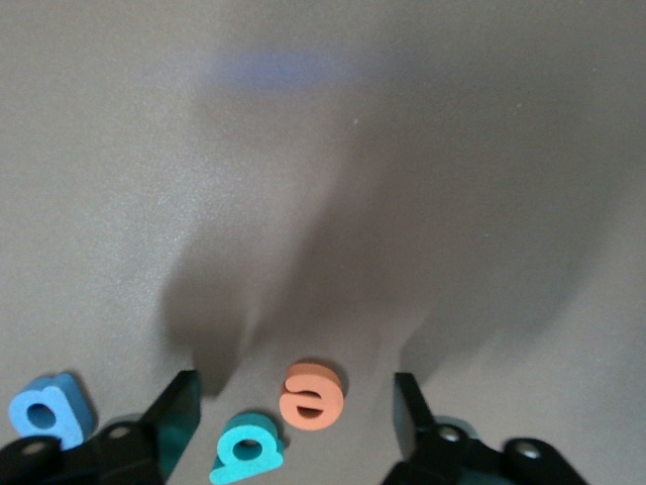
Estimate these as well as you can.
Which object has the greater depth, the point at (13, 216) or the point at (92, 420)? point at (92, 420)
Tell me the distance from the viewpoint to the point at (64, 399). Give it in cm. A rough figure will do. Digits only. 15
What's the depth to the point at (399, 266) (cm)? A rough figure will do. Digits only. 15
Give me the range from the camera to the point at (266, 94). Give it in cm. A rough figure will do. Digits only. 13
